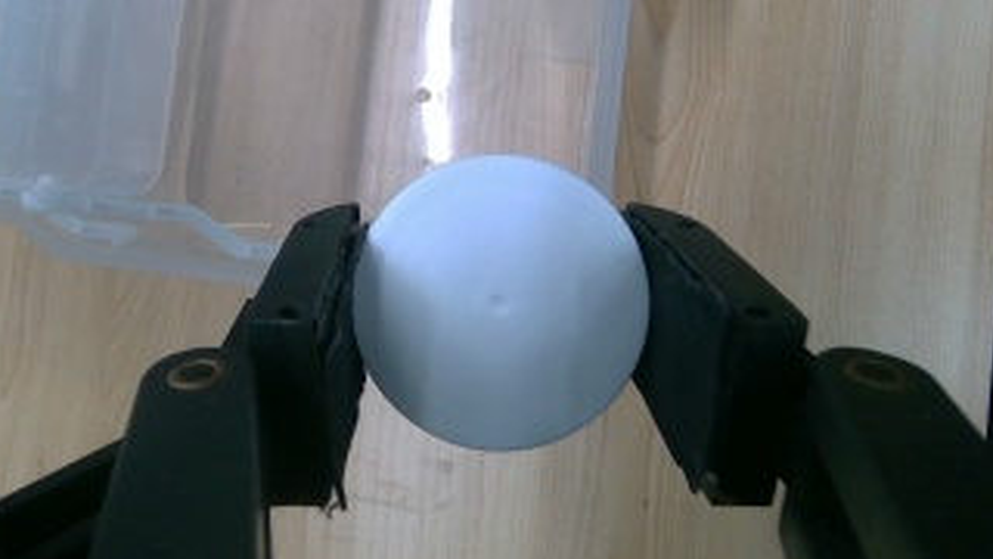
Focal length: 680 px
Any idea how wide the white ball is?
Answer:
The white ball: about 1.6 in.
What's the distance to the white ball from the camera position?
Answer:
About 3.5 in.
